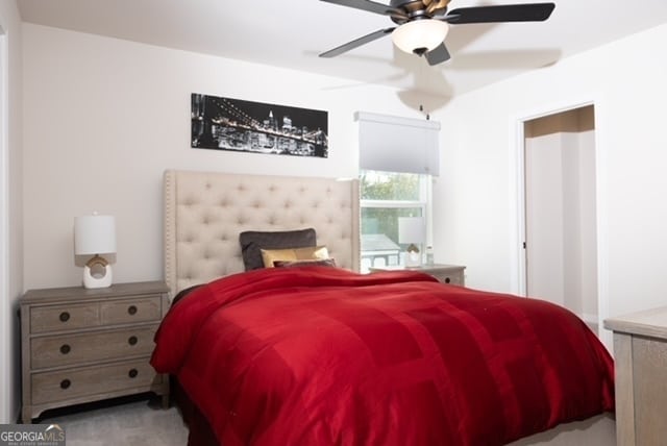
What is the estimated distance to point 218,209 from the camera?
130 inches

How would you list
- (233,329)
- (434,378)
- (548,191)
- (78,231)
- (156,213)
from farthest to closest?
(548,191) → (156,213) → (78,231) → (233,329) → (434,378)

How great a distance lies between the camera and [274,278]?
2322 mm

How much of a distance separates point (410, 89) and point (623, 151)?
1.98 metres

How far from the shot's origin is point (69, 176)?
2.99 meters

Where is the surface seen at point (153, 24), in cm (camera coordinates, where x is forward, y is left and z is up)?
(294, 119, 132)

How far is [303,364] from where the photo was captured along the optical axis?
1449mm

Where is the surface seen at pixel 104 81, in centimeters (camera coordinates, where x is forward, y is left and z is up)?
(312, 161, 100)

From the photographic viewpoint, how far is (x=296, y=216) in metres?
3.61

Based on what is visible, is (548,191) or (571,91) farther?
(548,191)

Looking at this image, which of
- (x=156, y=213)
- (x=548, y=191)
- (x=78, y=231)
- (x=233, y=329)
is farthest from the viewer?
(x=548, y=191)

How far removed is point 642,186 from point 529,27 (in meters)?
1.40

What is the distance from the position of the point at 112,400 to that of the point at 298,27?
278 cm

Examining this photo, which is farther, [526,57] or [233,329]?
[526,57]

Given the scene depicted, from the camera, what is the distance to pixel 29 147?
289cm

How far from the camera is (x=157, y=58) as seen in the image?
3.29 m

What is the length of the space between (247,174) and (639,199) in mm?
2927

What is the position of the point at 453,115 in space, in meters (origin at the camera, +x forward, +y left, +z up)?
(4.71, -1.28, 1.15)

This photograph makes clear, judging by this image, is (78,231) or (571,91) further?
(571,91)

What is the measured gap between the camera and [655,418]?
1.14 meters

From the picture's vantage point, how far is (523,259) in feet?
13.6

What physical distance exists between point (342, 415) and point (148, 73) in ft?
9.52

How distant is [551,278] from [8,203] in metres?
4.96
